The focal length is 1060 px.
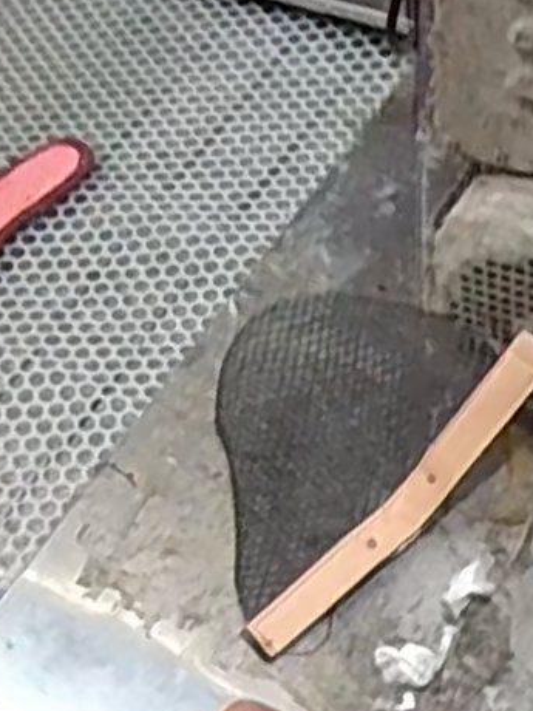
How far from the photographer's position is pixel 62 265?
2.654 ft

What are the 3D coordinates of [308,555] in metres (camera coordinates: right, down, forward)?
(0.023, 0.112, 0.587)

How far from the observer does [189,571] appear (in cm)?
60.0

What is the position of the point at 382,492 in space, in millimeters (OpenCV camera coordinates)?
(65, 77, 593)

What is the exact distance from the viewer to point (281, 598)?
57.7 cm

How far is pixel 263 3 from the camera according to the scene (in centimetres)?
97.3

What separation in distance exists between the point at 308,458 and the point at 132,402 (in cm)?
15.3

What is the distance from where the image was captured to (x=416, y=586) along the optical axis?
0.575m

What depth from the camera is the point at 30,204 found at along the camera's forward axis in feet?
2.747

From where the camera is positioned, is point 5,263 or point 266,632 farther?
point 5,263

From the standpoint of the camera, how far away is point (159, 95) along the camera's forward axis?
3.020 ft

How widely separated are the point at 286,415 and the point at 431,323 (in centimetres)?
10.4

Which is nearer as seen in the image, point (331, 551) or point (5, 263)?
point (331, 551)

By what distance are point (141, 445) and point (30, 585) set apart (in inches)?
4.38

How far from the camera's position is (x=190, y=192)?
0.845 m

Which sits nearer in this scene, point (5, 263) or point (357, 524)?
point (357, 524)

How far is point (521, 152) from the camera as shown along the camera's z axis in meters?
0.524

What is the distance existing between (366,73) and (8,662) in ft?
1.851

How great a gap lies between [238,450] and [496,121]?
0.238 metres

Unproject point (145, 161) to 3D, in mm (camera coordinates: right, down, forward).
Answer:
(-91, -145, 867)

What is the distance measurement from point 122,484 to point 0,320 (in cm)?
19.7
